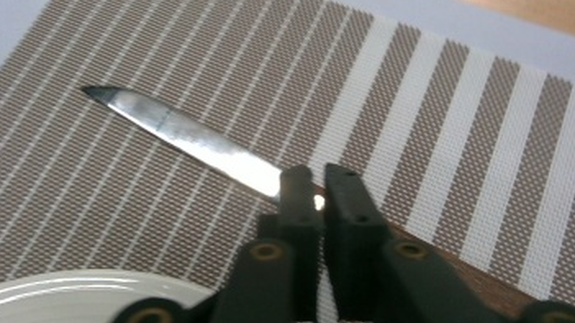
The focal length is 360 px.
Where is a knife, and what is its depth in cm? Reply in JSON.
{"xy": [182, 138], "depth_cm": 15.2}
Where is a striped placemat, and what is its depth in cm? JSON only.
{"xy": [461, 131], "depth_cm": 14.8}
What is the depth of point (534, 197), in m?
0.139
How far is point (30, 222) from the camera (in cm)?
14.5
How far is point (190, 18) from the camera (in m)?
0.170
